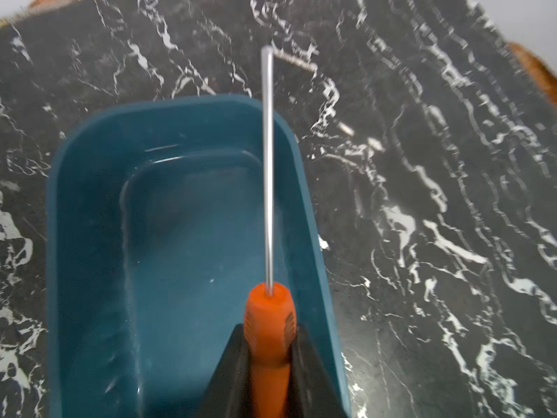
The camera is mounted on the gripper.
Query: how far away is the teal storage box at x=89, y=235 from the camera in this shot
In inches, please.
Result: 6.5 in from the camera.
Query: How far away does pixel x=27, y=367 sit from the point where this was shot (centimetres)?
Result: Approximately 17.6 cm.
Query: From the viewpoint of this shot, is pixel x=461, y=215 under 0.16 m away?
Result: Nope
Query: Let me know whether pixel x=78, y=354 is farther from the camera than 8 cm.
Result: Yep
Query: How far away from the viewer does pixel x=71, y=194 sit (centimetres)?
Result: Approximately 15.1 cm.
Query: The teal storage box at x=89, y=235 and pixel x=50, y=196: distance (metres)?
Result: 0.036 m or so.
